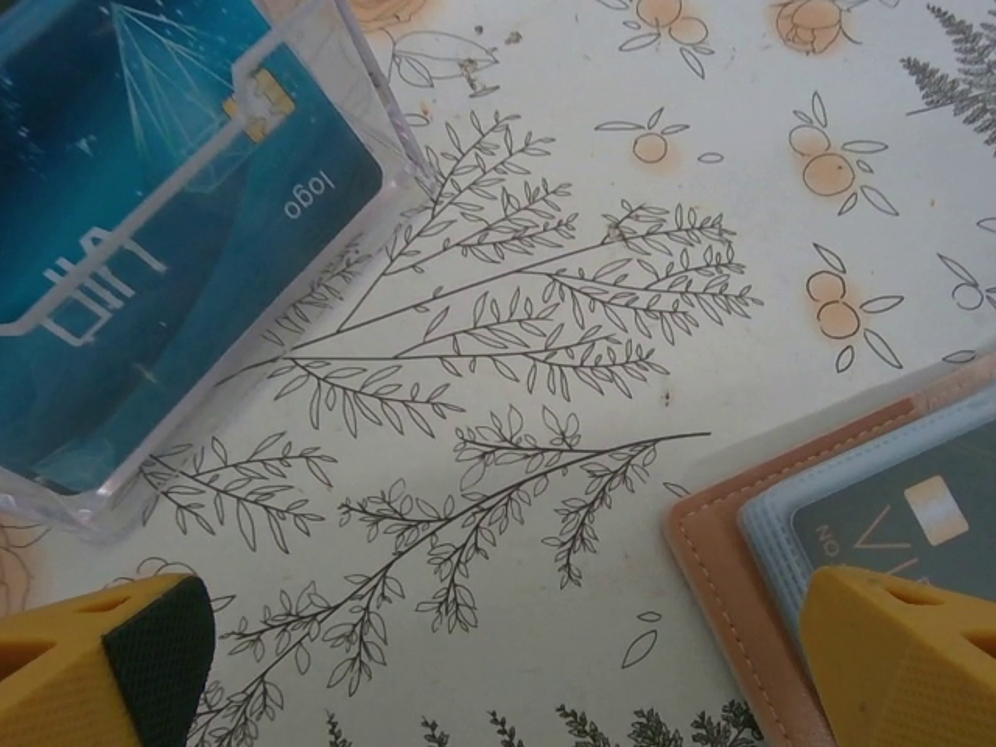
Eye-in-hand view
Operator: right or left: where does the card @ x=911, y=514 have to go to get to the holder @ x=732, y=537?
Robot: left
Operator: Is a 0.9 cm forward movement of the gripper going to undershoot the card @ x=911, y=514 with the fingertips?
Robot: Yes.
